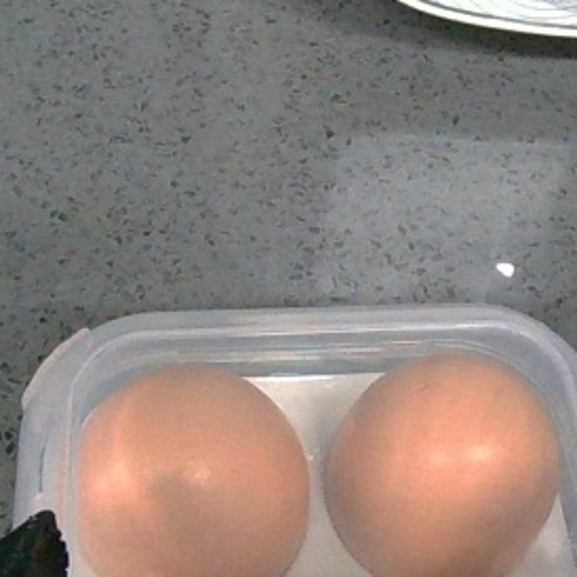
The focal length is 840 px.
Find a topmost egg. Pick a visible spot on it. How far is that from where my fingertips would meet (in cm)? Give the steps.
Where the fingertips would meet: pixel (405, 545), depth ≈ 10.2 cm
Topmost egg: pixel (443, 476), depth ≈ 14.0 cm
Ahead = object depth - fingertip depth = 14.0 - 10.2 = 3.8 cm
Right of the fingertips ≈ 1.0 cm
Down from the fingertips ≈ -0.3 cm
Straight-line distance = sqrt(ahead^2 + right^2 + down^2) = sqrt(3.8^2 + 1.0^2 + (-0.3)^2) = 3.9 cm
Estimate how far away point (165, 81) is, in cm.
25.2
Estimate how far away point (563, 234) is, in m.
0.247
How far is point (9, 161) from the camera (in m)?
0.229
